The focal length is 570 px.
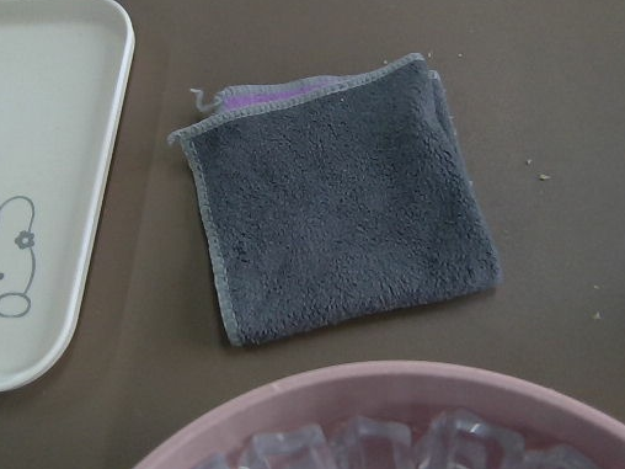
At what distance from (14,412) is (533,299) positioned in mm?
236

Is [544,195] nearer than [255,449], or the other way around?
[255,449]

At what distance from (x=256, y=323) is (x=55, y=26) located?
22.2 centimetres

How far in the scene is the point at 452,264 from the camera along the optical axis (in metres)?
0.243

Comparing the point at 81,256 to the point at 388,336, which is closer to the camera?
the point at 388,336

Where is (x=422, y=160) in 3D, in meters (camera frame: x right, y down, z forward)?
(0.050, -0.033, 0.258)

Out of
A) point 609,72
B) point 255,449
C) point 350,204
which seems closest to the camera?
point 255,449

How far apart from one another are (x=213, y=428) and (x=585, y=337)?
16.6cm

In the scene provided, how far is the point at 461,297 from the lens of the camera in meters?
0.251

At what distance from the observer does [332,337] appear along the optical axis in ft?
0.820

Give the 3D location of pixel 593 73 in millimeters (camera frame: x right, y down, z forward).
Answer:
(139, -80, 284)

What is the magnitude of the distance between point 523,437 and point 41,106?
0.949ft

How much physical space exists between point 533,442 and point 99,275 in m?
0.205

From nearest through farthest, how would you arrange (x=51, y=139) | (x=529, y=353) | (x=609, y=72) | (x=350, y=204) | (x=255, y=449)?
1. (x=255, y=449)
2. (x=529, y=353)
3. (x=350, y=204)
4. (x=609, y=72)
5. (x=51, y=139)

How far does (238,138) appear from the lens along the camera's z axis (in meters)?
0.281

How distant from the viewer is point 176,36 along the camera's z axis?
0.323 metres

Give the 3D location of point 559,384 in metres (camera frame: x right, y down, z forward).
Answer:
(0.101, 0.062, 0.233)

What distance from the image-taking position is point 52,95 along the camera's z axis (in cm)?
31.6

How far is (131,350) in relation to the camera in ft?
0.848

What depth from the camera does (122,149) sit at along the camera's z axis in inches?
11.77

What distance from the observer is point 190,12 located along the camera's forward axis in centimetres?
32.8

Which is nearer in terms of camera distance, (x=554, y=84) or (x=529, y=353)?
(x=529, y=353)

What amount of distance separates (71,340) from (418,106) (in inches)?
7.67
